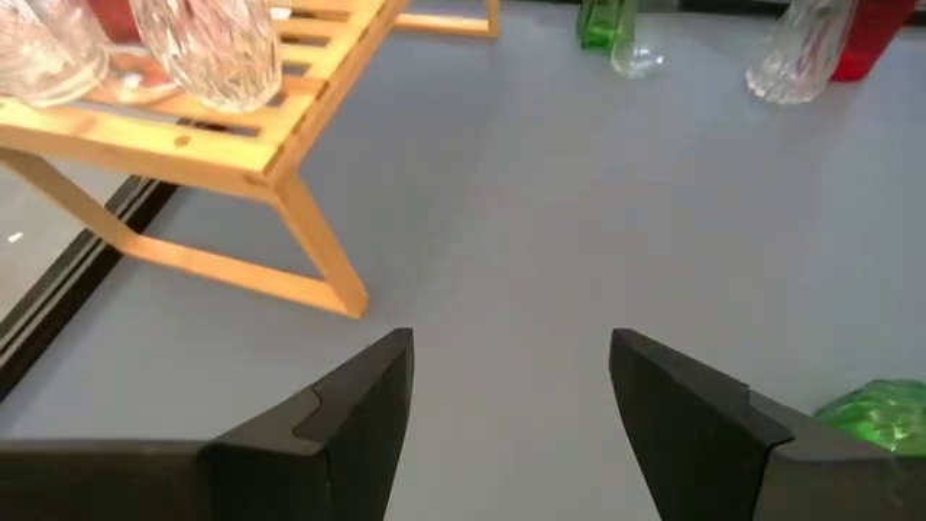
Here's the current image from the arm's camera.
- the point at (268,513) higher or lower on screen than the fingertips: lower
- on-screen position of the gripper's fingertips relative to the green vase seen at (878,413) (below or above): above
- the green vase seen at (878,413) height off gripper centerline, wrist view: down 10.7 cm
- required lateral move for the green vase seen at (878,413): right
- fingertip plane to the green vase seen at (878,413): 11.5 cm
